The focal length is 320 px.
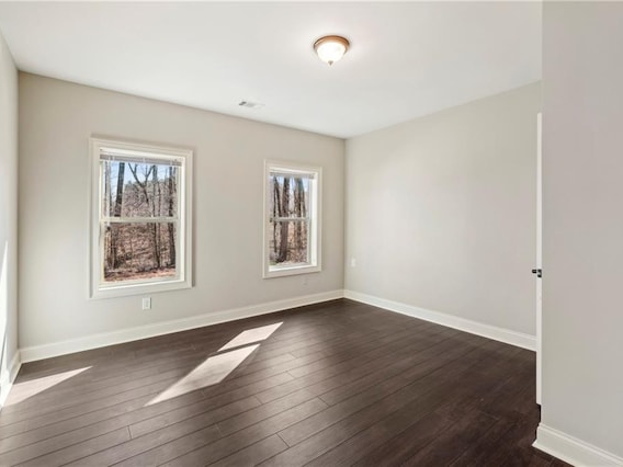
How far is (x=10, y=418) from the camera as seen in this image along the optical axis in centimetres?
203

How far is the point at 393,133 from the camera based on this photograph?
15.3 ft

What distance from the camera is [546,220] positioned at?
184cm

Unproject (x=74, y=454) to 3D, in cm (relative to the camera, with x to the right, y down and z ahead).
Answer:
(-131, 122, 172)

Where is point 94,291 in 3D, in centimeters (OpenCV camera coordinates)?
(-221, 59, 319)

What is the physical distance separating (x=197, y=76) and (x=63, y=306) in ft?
8.46

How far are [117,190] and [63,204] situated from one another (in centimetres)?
53

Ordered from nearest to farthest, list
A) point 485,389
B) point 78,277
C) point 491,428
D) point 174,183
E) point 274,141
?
1. point 491,428
2. point 485,389
3. point 78,277
4. point 174,183
5. point 274,141

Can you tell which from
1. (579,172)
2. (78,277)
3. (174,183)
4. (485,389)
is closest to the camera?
(579,172)

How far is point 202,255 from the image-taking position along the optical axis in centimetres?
392

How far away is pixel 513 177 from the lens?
136 inches

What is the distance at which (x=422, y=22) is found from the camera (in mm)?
2246

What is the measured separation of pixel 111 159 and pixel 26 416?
7.86ft

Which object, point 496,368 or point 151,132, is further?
point 151,132

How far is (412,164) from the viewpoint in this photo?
4.42 m

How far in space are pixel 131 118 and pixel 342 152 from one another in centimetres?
318

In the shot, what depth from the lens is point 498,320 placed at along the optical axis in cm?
358

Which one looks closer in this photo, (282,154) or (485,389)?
(485,389)

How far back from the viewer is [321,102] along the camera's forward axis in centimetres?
373

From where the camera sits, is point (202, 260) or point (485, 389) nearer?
point (485, 389)

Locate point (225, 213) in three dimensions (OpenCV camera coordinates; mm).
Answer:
(-1117, -262, 4099)

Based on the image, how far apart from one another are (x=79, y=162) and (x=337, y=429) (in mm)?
3306

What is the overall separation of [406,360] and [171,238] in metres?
2.91
